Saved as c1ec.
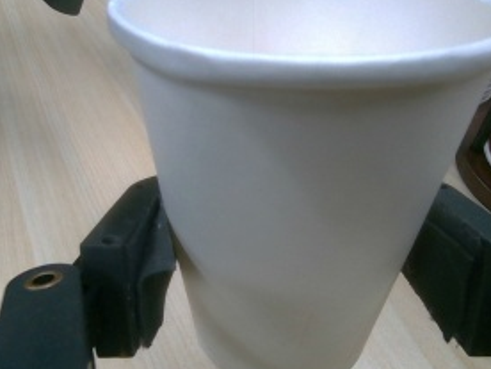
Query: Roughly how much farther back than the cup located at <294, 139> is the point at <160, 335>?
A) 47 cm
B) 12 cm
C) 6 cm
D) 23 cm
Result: B
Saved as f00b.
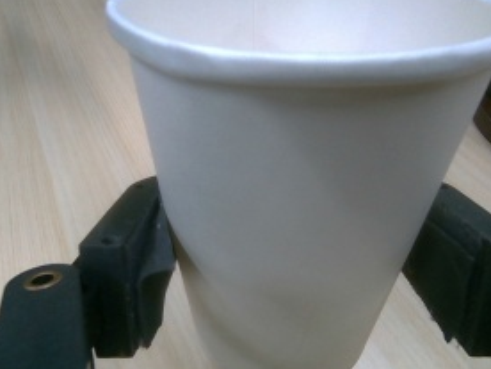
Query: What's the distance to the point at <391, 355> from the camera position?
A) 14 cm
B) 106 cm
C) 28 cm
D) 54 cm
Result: A
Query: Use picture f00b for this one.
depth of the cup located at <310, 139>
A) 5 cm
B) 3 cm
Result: A
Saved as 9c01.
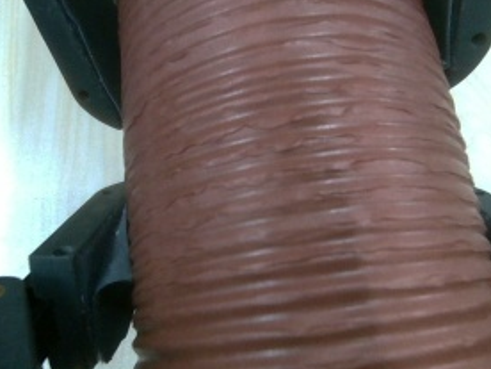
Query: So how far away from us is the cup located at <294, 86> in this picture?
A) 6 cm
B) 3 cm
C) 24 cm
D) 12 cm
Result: A
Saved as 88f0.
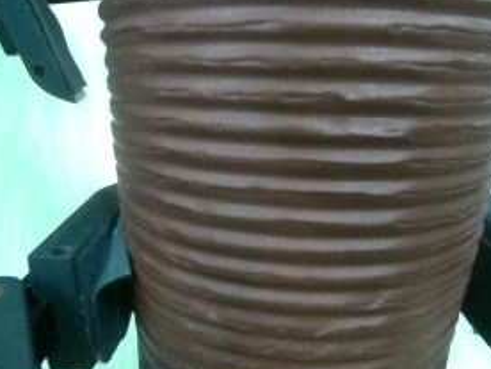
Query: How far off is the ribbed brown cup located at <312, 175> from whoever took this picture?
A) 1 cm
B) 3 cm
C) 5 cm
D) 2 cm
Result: C
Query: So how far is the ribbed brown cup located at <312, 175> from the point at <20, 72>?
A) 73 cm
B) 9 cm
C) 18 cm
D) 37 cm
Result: D
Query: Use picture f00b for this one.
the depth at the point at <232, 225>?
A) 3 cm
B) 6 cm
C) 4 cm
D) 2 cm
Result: B
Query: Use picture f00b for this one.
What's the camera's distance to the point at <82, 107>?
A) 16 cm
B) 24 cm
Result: B
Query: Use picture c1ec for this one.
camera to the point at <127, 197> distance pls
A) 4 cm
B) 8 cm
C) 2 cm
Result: B
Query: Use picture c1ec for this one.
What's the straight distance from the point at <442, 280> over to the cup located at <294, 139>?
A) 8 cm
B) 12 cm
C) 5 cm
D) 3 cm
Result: C
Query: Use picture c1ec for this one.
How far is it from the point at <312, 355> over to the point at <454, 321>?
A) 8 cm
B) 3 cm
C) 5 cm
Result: B
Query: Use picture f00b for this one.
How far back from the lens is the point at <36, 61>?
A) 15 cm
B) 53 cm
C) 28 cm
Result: C
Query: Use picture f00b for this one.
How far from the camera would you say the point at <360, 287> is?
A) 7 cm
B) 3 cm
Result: A
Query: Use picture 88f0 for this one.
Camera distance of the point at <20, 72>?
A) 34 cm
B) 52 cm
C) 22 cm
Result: A
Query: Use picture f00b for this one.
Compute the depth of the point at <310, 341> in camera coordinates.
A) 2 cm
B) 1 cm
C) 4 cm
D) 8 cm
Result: D
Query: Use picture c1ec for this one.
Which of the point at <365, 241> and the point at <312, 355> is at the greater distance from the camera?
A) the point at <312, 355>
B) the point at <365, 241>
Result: A
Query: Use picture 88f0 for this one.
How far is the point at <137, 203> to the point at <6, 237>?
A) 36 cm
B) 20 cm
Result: B
